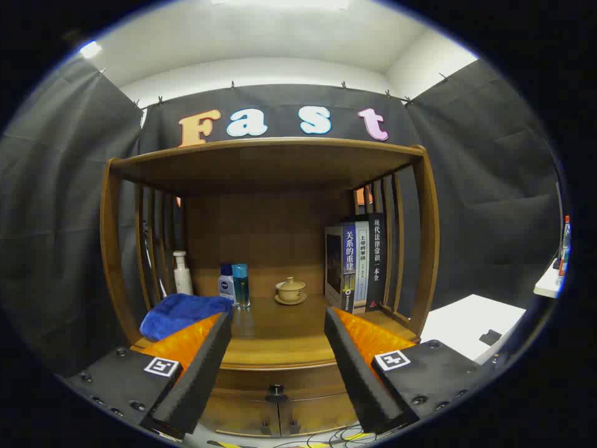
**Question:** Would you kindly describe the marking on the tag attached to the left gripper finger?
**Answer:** It is a black-and-white square pattern, like a fiducial marker.

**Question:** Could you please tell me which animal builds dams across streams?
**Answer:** The beaver

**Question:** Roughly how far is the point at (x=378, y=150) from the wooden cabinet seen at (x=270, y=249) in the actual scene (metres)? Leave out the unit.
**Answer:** 0.456

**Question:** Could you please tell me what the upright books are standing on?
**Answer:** The wooden shelf

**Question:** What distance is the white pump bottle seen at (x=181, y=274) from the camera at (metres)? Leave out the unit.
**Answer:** 0.467

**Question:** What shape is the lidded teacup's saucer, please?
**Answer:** The saucer is round.

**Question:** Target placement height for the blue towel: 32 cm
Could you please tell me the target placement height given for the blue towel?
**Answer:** The target placement height for the blue towel is 32 cm.

